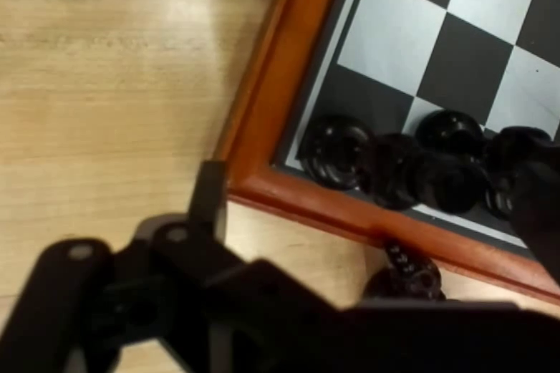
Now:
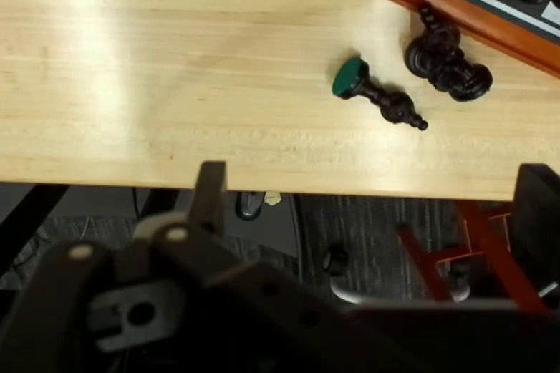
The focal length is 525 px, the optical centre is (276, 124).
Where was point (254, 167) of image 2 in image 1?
out of view
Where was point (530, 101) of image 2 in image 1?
hidden
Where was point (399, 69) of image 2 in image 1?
hidden
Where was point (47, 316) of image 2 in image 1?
on the gripper
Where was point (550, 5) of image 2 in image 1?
hidden
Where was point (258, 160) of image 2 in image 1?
out of view
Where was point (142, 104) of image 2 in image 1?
out of view
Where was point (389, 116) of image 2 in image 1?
out of view
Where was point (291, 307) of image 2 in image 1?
on the gripper
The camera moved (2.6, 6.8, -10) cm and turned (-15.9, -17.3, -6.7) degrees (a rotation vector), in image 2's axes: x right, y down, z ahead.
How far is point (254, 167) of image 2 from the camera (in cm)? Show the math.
Match in image 1: out of view, so can't triangulate
Depth by eye ≈ 37.1 cm
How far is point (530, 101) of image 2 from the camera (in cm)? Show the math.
Match in image 1: hidden, so can't triangulate
Depth by eye ≈ 34.9 cm
